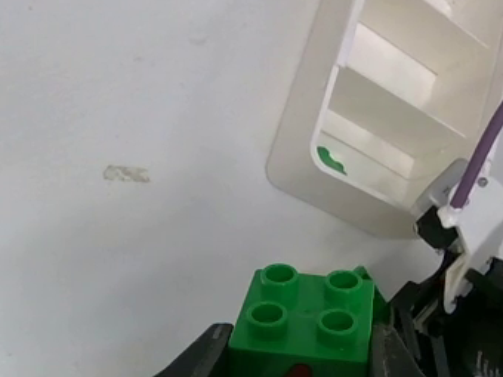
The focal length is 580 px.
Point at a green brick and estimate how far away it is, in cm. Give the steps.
Position in the image: (299, 345)
Edge pixels: (233, 334), (367, 347)
Size in pixels = √((367 − 233)² + (347 − 334)²) = 135 px
True size ≈ 3.1 cm
Distance from the camera = focal length × true size / size in pixels = 580 × 3.1 / 135 = 13.3 cm
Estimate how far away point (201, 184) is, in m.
0.42
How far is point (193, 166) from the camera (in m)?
0.41
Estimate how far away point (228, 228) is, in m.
0.42
